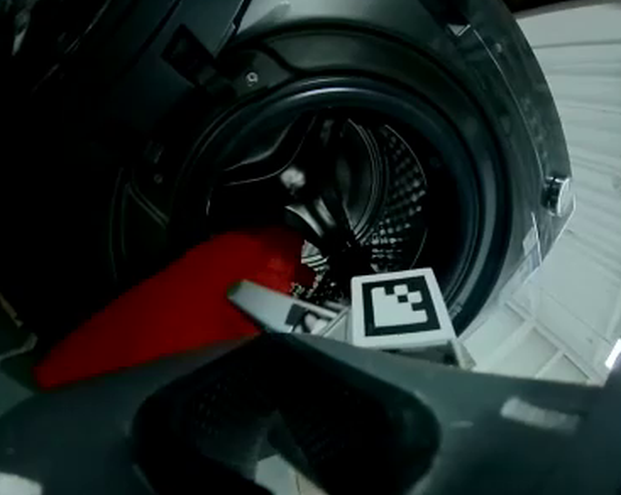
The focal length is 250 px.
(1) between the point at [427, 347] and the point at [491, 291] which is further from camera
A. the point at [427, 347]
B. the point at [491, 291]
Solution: B.
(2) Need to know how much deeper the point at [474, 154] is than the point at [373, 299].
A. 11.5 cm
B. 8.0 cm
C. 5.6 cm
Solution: B.
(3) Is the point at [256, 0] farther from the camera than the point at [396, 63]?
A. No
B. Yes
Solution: A.
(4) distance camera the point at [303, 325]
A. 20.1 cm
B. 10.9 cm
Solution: A.
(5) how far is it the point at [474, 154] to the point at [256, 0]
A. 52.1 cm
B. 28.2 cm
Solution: B.
